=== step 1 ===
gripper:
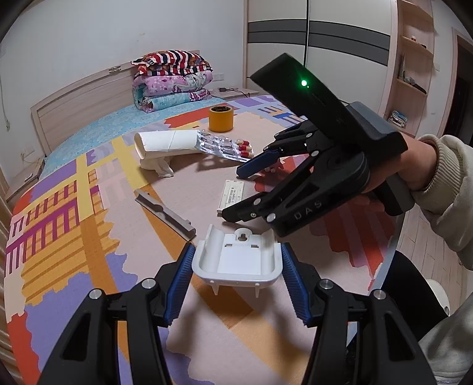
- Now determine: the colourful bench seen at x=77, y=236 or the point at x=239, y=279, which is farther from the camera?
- The colourful bench seen at x=77, y=236
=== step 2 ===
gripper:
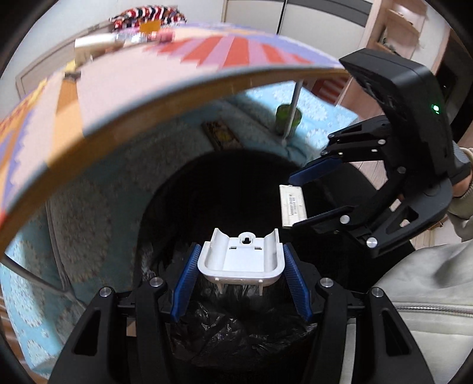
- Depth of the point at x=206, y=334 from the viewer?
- 11.4 cm
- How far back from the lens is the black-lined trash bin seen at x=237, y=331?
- 12.8 cm
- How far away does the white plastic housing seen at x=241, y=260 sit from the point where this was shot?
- 13.0 cm
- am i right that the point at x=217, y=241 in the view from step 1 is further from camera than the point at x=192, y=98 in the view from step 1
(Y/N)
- N
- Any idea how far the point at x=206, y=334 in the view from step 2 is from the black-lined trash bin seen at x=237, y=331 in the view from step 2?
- 2.9 cm
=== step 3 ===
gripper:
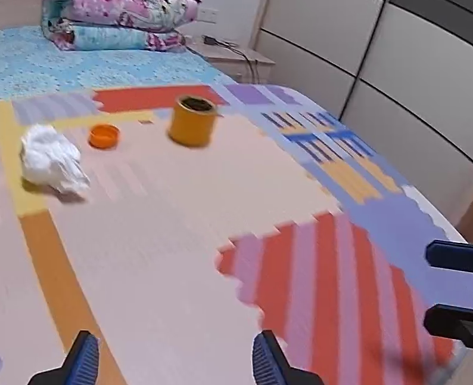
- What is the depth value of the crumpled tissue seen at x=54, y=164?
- 26.2 cm
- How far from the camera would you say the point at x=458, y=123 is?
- 151.0 cm
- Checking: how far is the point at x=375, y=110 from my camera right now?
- 187.1 cm
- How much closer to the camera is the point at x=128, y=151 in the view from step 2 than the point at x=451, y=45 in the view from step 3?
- 108.3 cm
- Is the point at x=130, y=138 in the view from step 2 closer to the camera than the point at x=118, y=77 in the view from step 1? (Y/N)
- Y
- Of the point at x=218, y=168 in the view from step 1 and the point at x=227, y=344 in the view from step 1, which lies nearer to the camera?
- The point at x=227, y=344 in the view from step 1
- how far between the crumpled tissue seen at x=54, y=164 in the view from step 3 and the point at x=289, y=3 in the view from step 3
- 229.8 cm
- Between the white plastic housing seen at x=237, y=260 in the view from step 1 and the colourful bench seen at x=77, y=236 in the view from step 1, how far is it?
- 19.6 cm
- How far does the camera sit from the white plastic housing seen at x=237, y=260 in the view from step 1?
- 12.8 cm
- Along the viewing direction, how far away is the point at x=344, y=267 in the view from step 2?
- 18.4 cm
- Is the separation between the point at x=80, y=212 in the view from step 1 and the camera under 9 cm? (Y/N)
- N
